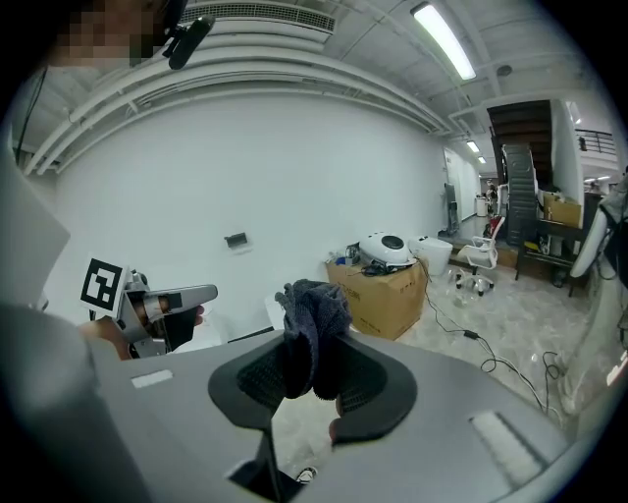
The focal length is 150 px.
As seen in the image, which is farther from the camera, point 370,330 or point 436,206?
point 436,206

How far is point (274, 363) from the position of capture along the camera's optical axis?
7.4 cm

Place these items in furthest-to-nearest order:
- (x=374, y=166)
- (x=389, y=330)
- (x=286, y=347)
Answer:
(x=374, y=166)
(x=389, y=330)
(x=286, y=347)

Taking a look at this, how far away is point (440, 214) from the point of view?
2.665 metres

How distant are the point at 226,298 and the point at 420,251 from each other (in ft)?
8.632

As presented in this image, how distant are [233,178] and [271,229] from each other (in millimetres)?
577

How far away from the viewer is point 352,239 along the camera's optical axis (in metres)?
1.739

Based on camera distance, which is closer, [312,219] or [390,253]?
[390,253]

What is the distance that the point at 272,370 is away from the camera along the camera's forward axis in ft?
0.234

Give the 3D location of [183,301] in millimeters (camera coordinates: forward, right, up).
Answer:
(155, -173, -61)

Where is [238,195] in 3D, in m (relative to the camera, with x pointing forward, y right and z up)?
(1.176, -0.660, 0.520)

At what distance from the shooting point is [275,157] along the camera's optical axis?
48.46 inches

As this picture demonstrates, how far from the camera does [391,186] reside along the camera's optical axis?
6.184ft

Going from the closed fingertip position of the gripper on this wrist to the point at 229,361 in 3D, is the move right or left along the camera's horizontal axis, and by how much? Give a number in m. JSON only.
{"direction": "left", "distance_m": 0.034}

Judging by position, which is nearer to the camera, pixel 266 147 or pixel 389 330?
pixel 389 330

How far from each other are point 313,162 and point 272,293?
140.9 cm

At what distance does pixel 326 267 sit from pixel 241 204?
42.08 inches

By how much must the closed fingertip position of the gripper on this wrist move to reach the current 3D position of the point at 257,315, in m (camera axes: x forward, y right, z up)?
(1.321, -0.579, -0.580)

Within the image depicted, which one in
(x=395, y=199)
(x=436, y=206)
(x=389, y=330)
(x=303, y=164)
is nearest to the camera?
(x=389, y=330)

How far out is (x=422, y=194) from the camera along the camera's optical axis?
2.254 metres

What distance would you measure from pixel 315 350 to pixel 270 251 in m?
1.359

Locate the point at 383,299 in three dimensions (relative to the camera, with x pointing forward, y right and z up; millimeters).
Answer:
(956, 481, -307)

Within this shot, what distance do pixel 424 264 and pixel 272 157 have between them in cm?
164.9

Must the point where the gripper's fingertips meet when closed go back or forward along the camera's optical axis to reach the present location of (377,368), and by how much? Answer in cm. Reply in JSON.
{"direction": "back", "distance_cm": 5.0}

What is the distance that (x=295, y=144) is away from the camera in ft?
4.204

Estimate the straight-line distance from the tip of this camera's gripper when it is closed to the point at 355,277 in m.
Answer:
1.138

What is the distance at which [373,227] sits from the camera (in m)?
1.848
